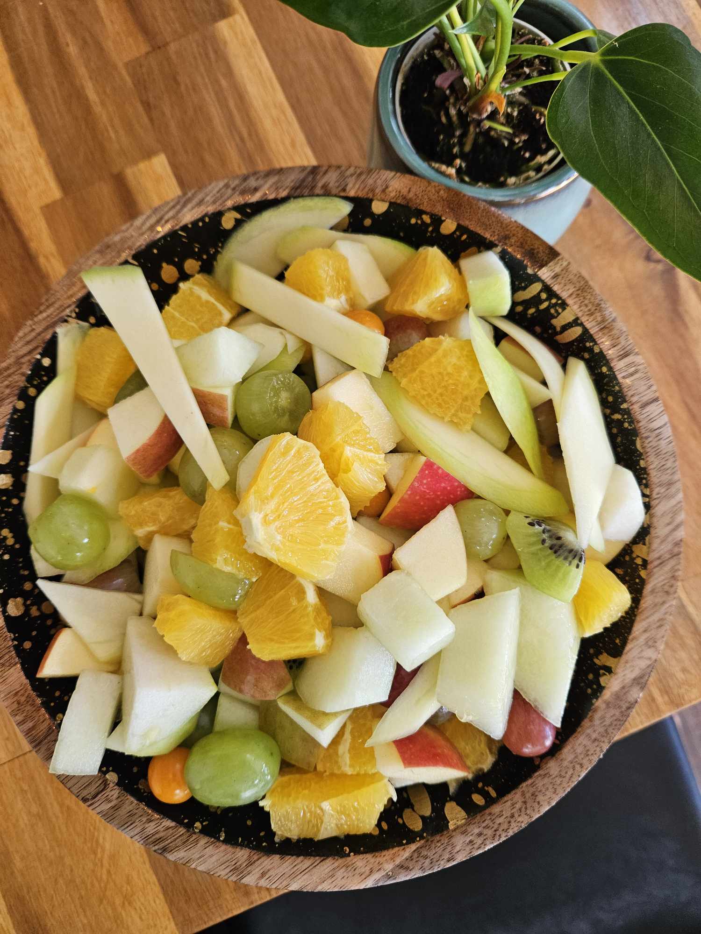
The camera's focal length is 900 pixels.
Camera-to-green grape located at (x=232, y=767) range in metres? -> 0.26 meters
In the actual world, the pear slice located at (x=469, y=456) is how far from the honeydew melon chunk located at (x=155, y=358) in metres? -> 0.10 meters
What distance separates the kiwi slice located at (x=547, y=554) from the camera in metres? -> 0.26 meters
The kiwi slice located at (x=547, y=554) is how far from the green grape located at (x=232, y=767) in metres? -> 0.11 meters
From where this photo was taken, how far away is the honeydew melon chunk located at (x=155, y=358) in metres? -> 0.27 meters
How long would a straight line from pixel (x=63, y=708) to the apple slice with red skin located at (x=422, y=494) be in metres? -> 0.13 meters
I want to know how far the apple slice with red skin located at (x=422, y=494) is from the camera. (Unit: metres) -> 0.27 meters
